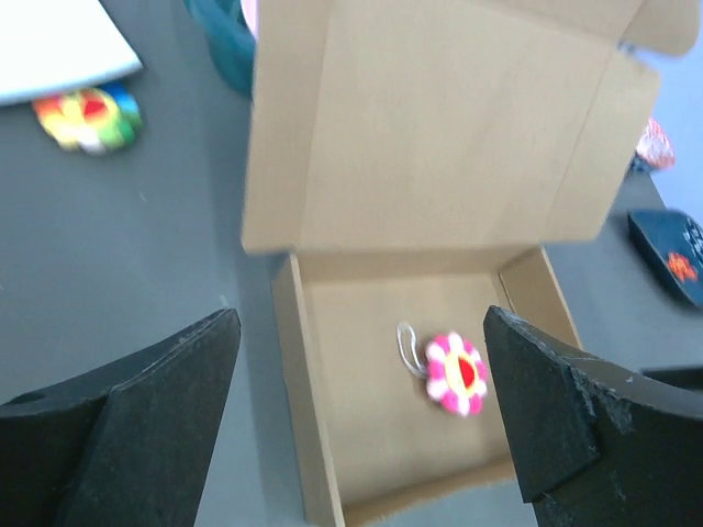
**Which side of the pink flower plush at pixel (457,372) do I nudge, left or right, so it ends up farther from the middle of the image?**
Left

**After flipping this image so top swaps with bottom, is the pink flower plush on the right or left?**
Right

